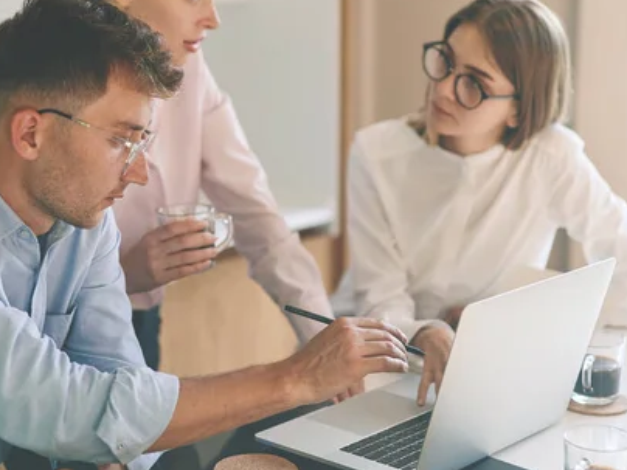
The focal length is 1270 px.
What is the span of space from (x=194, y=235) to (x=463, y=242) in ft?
2.21

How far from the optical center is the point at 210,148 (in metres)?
2.37

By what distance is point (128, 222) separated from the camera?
7.55 ft

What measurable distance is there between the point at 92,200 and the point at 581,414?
0.80m

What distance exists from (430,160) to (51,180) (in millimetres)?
1116

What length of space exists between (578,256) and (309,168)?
0.72 meters

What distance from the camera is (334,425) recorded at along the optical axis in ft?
5.85

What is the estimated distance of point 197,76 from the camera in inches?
91.4

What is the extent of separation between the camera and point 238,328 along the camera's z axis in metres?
3.13

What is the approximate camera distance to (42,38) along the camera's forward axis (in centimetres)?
156

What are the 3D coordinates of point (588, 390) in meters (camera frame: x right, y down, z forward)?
(0.42, 0.23, 1.92)

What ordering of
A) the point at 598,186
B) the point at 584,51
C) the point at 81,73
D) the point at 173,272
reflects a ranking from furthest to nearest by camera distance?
the point at 584,51 > the point at 598,186 > the point at 173,272 > the point at 81,73

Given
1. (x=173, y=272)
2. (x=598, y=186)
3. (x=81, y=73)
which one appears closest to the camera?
(x=81, y=73)

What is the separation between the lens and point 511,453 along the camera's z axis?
1.73m

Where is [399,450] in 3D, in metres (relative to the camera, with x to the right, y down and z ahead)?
(0.12, 0.29, 1.70)

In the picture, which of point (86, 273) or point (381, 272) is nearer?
point (86, 273)

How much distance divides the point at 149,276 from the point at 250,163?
387 mm

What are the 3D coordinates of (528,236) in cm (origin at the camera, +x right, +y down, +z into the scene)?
(42, 0, 249)

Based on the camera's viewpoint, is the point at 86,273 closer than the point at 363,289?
Yes

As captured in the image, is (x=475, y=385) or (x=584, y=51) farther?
(x=584, y=51)

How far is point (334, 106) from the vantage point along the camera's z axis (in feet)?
10.7

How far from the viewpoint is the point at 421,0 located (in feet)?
10.9

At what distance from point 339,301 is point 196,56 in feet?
1.91
